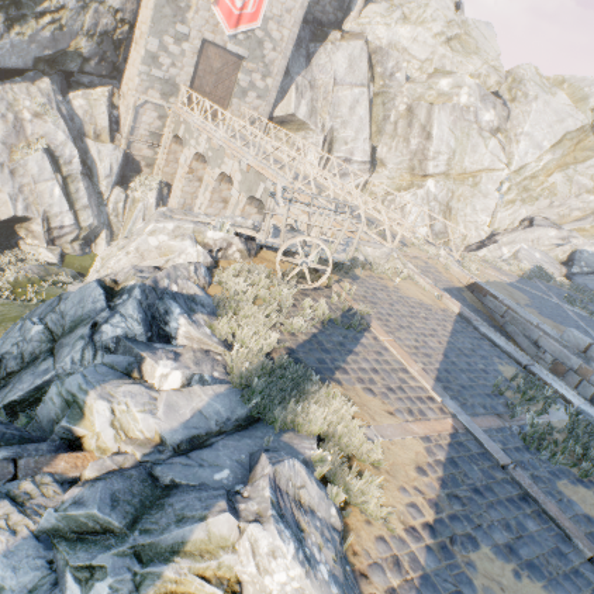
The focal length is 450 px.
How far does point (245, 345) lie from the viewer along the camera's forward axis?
272 inches

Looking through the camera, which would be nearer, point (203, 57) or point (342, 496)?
point (342, 496)

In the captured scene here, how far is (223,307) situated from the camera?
24.0 ft

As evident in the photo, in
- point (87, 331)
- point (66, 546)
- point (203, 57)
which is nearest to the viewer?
point (66, 546)

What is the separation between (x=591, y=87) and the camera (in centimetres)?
3268

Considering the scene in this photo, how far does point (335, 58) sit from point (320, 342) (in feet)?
98.3

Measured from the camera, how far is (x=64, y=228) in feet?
76.3

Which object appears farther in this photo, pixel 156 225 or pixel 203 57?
pixel 203 57

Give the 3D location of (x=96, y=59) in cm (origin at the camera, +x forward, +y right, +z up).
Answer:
(2390, -1077, 1276)

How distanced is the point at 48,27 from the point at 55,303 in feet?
65.8

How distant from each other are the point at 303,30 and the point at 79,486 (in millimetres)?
34438

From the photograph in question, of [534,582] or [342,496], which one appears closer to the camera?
[342,496]

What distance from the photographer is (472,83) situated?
32.4 meters

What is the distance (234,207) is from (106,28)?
12.1m

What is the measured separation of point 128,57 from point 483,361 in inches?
1000

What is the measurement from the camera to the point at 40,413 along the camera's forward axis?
4787mm

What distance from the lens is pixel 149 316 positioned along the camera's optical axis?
21.0ft

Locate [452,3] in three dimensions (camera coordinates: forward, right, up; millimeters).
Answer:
(36134, 12790, 24189)

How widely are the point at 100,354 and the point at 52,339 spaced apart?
95 cm

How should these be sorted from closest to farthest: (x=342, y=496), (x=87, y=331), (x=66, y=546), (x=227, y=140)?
(x=66, y=546) → (x=342, y=496) → (x=87, y=331) → (x=227, y=140)

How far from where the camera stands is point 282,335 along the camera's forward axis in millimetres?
7740

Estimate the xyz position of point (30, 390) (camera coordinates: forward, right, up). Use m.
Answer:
(5.73, -3.34, -1.16)

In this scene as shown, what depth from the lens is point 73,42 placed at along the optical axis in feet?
74.4
